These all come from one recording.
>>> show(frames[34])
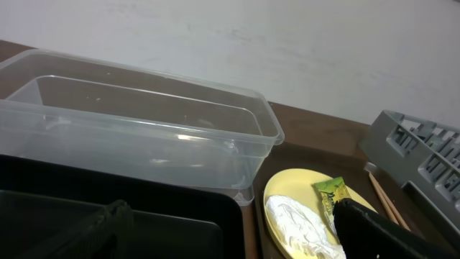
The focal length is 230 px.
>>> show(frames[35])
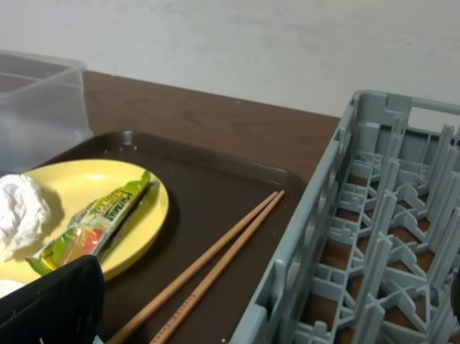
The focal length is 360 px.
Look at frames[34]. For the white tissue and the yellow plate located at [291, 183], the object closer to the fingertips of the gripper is the white tissue.
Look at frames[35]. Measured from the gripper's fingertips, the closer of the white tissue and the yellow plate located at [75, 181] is the white tissue.
